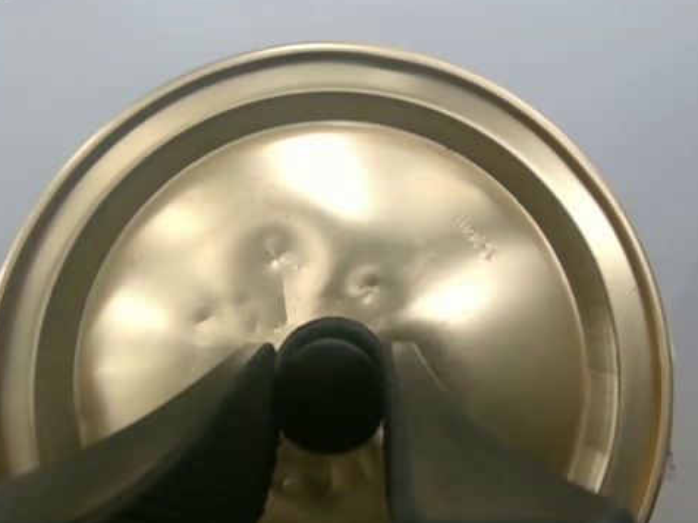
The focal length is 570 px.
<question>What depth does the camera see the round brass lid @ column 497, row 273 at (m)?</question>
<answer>0.147</answer>
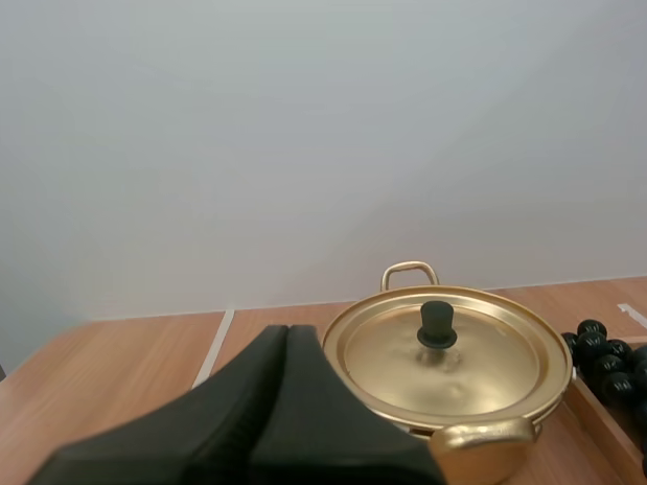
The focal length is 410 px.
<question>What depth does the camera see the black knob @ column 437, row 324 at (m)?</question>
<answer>0.278</answer>
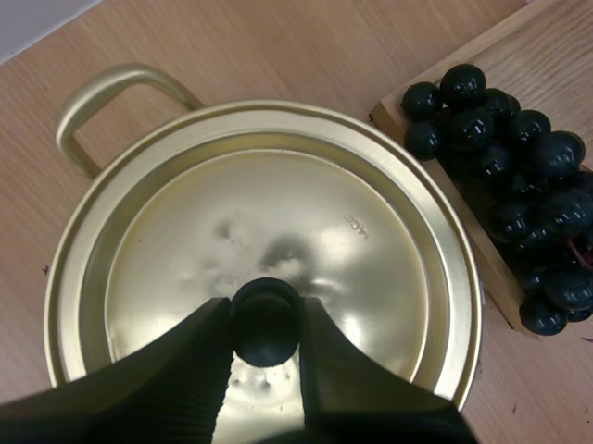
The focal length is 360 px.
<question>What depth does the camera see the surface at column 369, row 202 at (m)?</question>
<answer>0.150</answer>
